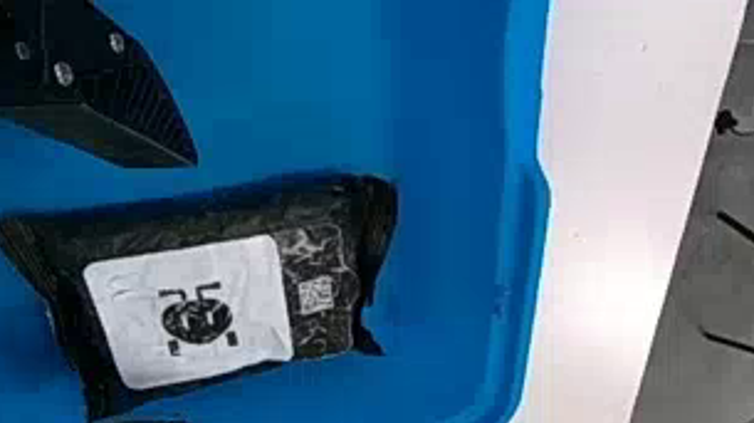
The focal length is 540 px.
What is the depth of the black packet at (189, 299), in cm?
20.2
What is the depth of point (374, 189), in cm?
21.5
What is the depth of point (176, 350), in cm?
20.1
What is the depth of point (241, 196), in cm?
21.1
